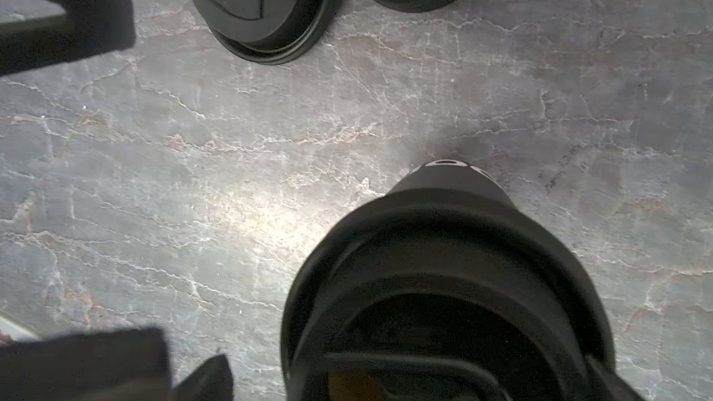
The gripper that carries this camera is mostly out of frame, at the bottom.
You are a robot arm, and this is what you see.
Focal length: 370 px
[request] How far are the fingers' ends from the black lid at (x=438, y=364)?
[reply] Something like 0.016 m.
